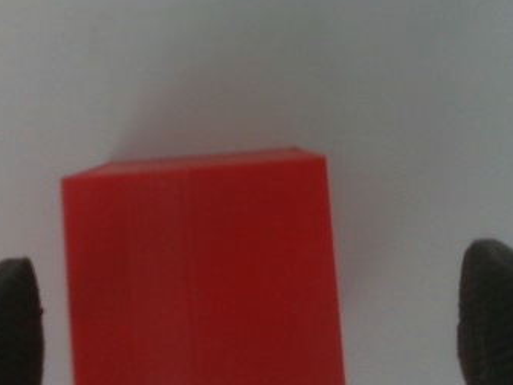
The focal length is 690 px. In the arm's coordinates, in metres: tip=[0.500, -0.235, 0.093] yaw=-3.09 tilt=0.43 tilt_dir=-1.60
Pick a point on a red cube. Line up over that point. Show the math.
Red cube: at (199, 240)
Going straight down, the gripper lands at: (258, 274)
Offset right in the picture ≈ -0.012 m
Offset up in the picture ≈ 0.008 m
Picture right, in the arm's axes = (cos(yaw), sin(yaw)) = (cos(-3.09), sin(-3.09)) = (-0.999, -0.052)
Picture up, in the arm's axes = (-sin(yaw), cos(yaw)) = (0.052, -0.999)
Move = offset right · picture right + offset up · picture up = -0.012 · (-0.999, -0.052) + 0.008 · (0.052, -0.999) = (0.012, -0.007) m
New position = tip + move = (0.500, -0.235) + (0.012, -0.007) = (0.512, -0.242) m
Length of the move = √(0.012² + (-0.007)²) = 0.014 m
Lined up before moving (within 0.02 m)? 0.014 < 0.02, so yes
